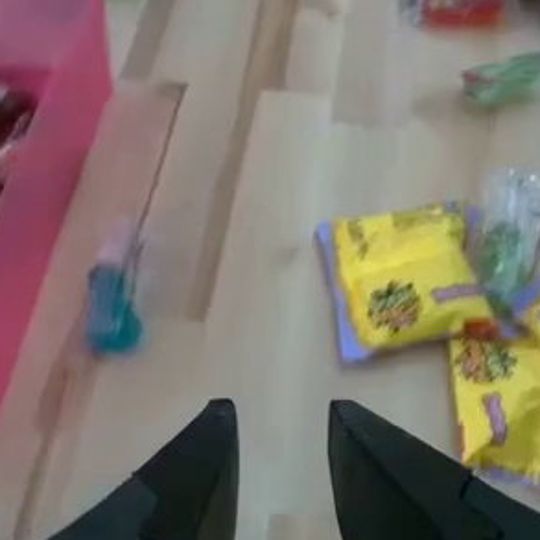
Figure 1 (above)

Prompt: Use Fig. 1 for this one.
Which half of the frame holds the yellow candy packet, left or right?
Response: Right.

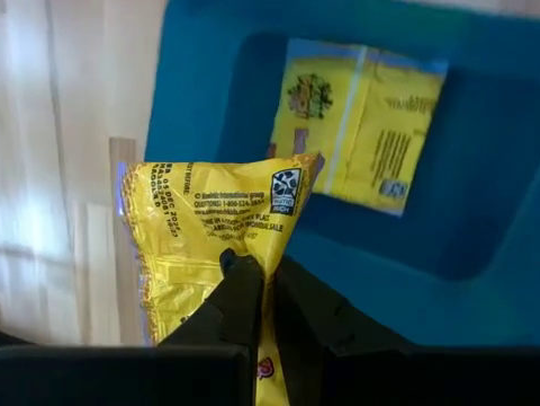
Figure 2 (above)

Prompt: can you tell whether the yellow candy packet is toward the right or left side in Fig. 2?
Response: Right.

